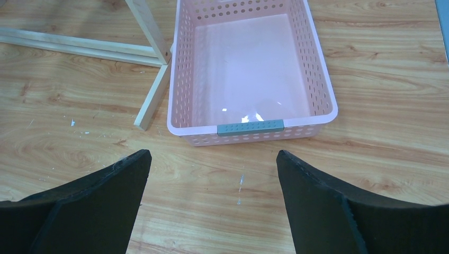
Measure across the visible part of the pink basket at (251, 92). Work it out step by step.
Real size ≈ 21.0 cm
Edges: (171, 73), (328, 73)
Size in pixels = 328 − 171 = 157 px
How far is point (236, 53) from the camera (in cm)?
42.9
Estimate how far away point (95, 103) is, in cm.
43.3
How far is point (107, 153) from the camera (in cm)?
38.2
